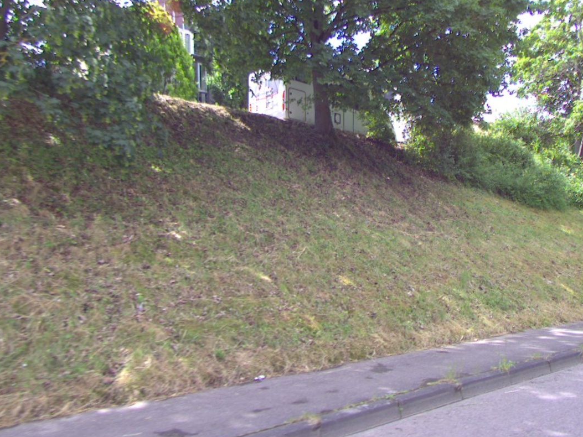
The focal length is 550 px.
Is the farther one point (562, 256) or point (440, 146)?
point (440, 146)

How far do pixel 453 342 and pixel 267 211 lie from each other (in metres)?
4.33

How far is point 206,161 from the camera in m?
12.0

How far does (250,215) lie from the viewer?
10.2 meters

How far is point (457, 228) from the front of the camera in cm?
1376

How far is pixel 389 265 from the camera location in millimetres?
10023

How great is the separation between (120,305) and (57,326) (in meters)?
0.85

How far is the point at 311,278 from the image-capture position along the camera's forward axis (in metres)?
8.35

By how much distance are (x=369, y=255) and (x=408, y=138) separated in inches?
414

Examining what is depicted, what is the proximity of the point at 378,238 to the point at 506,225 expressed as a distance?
619 cm

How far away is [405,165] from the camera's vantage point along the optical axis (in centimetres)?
1882

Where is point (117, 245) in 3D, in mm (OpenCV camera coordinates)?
(-2377, 362, 7499)

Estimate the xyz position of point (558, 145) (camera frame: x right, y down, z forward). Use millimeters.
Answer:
(13083, -3411, 27103)

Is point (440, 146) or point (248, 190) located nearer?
point (248, 190)

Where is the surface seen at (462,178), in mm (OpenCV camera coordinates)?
(6227, -1384, 20174)

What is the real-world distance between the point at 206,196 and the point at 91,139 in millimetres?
3314

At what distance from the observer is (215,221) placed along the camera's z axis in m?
9.42

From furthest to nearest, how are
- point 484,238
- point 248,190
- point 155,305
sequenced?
point 484,238
point 248,190
point 155,305

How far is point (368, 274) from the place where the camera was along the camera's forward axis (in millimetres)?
9167

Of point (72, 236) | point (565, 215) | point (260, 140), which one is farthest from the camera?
point (565, 215)

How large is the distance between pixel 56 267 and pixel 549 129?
84.9ft

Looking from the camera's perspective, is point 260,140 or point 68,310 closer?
point 68,310

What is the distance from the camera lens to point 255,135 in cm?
1540
